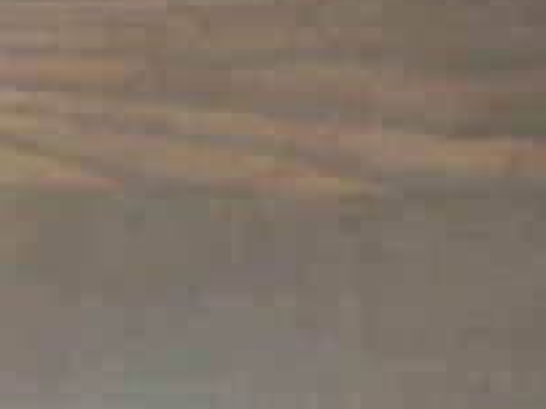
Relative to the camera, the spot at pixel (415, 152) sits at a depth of 31.6 centimeters.
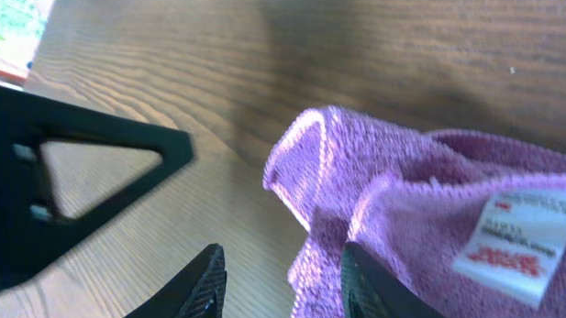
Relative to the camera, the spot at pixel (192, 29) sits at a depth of 27.8 centimeters.
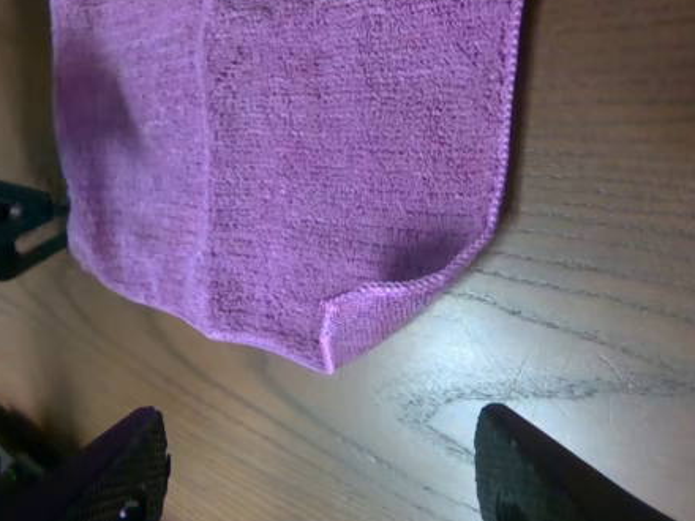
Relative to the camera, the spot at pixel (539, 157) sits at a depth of 17.5 centimeters.
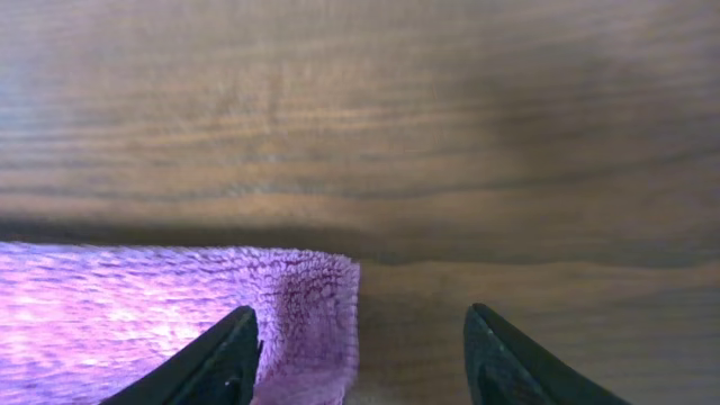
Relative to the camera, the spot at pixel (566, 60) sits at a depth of 15.7 centimeters.
